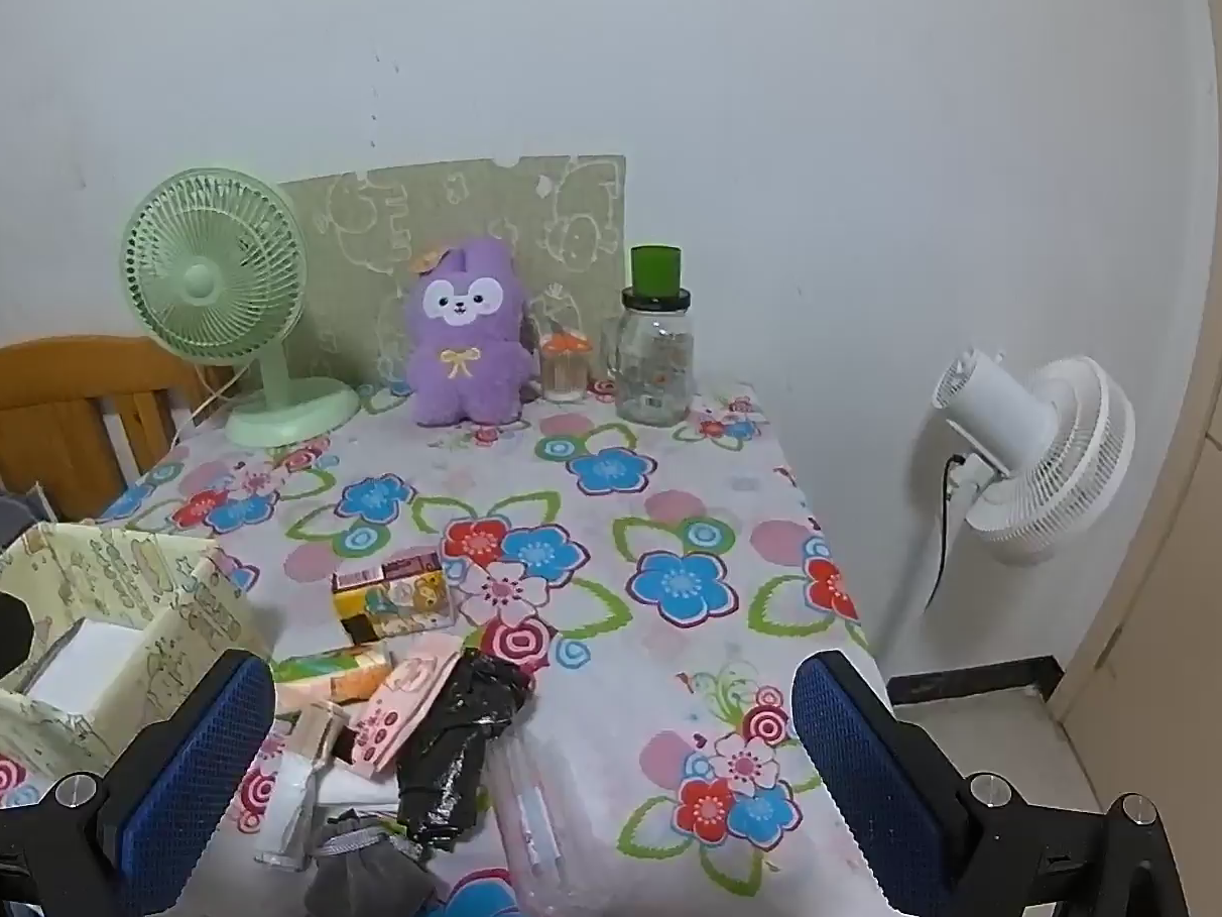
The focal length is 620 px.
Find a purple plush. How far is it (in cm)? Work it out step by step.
Location: (463, 337)
Endpoints: (409, 334), (522, 329)
Apparent size = sqrt((522 - 409)^2 + (334 - 329)^2) = 113 px
Physical size: about 13.0 cm
Distance = focal length * physical size / apparent size = 620 * 13.0 / 113 = 71.3 cm
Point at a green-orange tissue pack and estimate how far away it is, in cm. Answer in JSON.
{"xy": [332, 676], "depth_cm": 32.2}
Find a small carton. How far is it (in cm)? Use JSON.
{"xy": [392, 594], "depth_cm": 38.4}
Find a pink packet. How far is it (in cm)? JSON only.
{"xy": [402, 700], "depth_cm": 30.0}
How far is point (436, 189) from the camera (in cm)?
69.4
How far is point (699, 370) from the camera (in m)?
0.782
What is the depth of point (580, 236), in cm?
71.2
